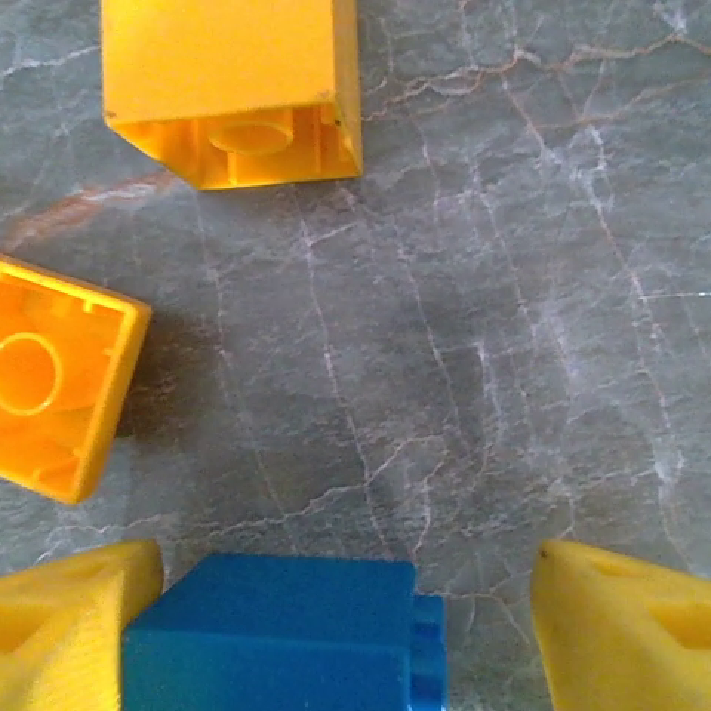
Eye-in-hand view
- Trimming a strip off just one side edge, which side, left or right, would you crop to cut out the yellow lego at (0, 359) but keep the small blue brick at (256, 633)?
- left
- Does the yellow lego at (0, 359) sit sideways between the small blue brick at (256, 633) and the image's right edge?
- no
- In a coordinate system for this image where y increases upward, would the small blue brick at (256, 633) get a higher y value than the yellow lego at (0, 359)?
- no
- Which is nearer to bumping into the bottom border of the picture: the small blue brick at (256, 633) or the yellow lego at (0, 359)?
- the small blue brick
